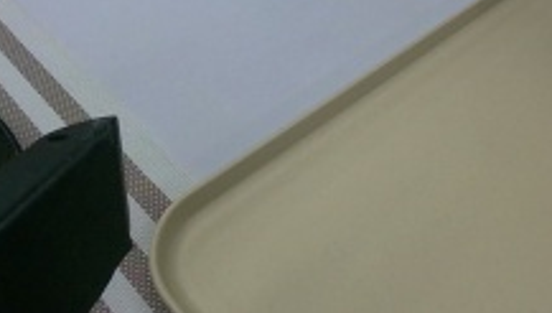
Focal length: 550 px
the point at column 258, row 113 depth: 0.292 meters
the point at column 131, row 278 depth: 0.232 meters
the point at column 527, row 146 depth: 0.276 meters
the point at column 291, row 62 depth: 0.317 meters
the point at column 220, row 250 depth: 0.240 meters
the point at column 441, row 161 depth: 0.270 meters
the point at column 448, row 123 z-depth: 0.284 meters
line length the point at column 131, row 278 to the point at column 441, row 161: 0.151 meters
